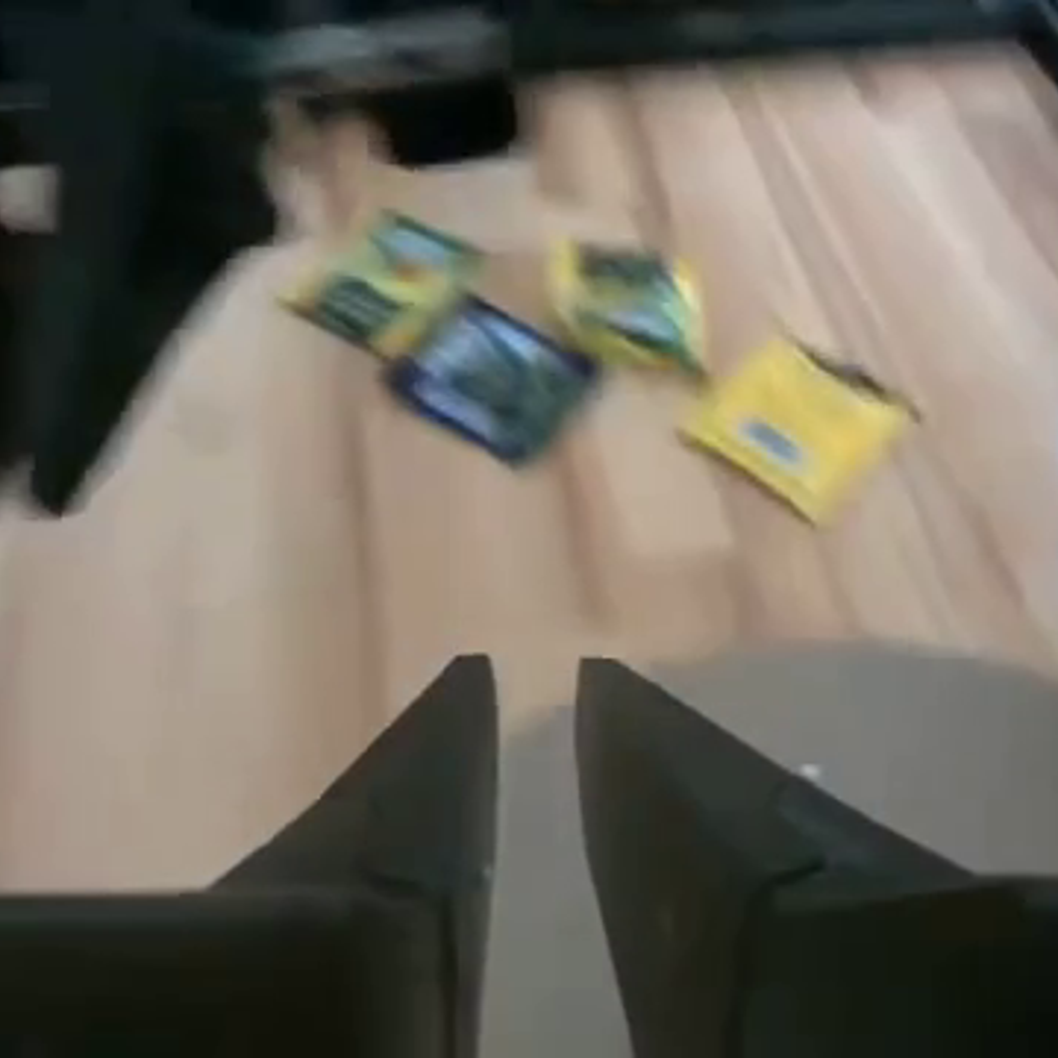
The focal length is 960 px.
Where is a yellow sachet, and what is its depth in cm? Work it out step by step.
Position in the image: (797, 421)
Edge pixels: (733, 377), (870, 469)
Span in the image = sqrt((870 - 733)^2 + (469 - 377)^2) = 165 px
Real span: about 6.5 cm
Depth = focal length * real span / span in the image = 960 * 6.5 / 165 = 37.8 cm
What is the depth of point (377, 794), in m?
0.07
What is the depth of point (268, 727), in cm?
31.9
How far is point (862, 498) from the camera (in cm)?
36.6
